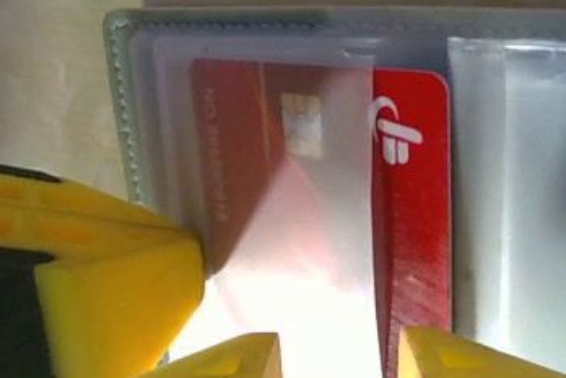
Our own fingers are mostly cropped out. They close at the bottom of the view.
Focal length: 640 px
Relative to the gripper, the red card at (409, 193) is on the right.
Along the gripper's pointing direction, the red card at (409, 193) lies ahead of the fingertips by 1.7 cm.
